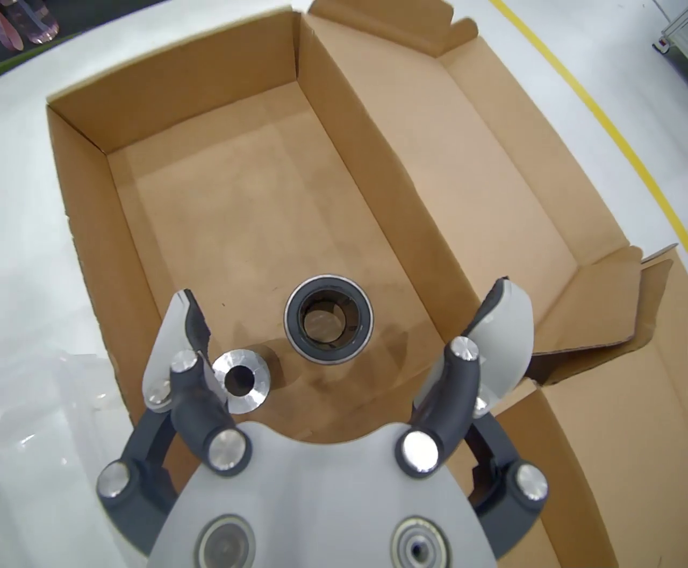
Give your best guess for how wide the ringed metal bearing at (325, 295) is. I need it in centimetres. 5.1
Which sits in front relative to the camera, the cardboard box at (366, 142) or the ringed metal bearing at (325, 295)? ringed metal bearing
